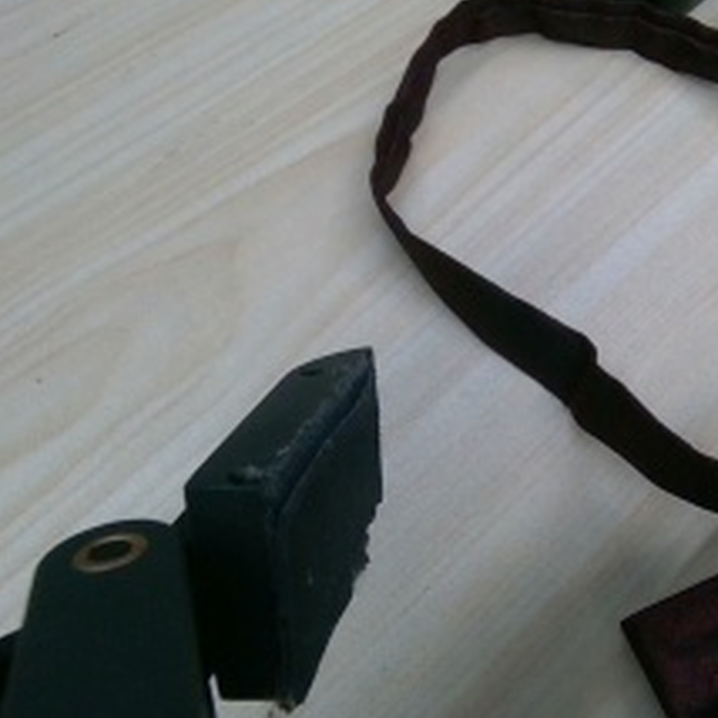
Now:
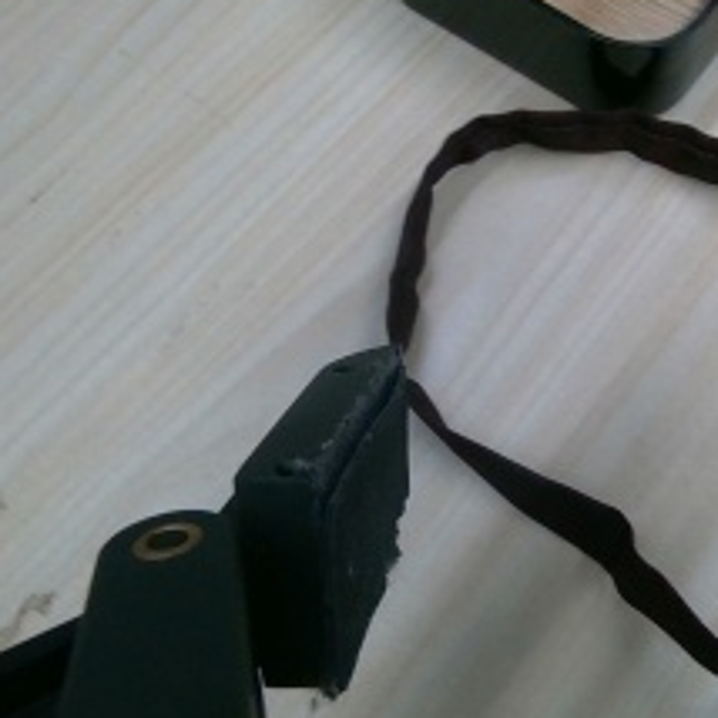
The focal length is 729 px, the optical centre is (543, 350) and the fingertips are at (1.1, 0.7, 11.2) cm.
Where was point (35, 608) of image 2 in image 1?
out of view
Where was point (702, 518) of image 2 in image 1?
[671, 369]
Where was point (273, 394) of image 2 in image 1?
[252, 217]
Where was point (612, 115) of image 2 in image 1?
[618, 5]
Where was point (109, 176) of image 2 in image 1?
[132, 23]
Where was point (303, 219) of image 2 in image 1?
[311, 75]
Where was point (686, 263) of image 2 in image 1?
[677, 147]
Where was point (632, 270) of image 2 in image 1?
[624, 146]
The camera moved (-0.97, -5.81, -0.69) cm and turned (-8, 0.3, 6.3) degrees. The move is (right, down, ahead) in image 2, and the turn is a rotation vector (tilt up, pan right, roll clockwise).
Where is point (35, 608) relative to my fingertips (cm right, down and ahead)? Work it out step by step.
Same point in image 1: out of view, so can't triangulate
Estimated depth ≈ 15.9 cm
Right of the camera = (x - centre x) × depth / focal length = (35 - 543) × 15.9 / 729 = -11.1 cm
Down from the camera = (y - centre y) × depth / focal length = (608 - 350) × 15.9 / 729 = 5.6 cm
Offset = (right, down, depth) - fingertips = (-11.1, 5.6, 15.9) - (1.1, 0.7, 11.2) = (-12.2, 4.9, 4.7) cm
Between the fingers? no
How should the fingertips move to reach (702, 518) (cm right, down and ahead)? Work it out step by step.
Same point in image 1: (671, 369)
Lens distortion: small
With the camera's turn undone = (671, 369) rotated by (8, -0.3, -6.3) degrees = (664, 253)
Shift in y = 253 - 518 = -265 px
Pixels from centre = 253 - 350 = -97 px
Depth = (focal length × move down - pixels from centre × move ahead) / shift = (729 × (-5.81) - (-97) × (-0.69)) / (-265) = (-4235.49 - 66.93) / (-265) = -4302.42 / (-265) = 16.2 cm
Right of the camera = (x - centre x) × depth / focal length = (702 - 543) × 16.2 / 729 = 3.5 cm
Down from the camera = (y - centre y) × depth / focal length = (518 - 350) × 16.2 / 729 = 3.7 cm
Offset = (right, down, depth) - fingertips = (3.5, 3.7, 16.2) - (1.1, 0.7, 11.2) = (2.4, 3.0, 5.0) cm
Between the fingers? no
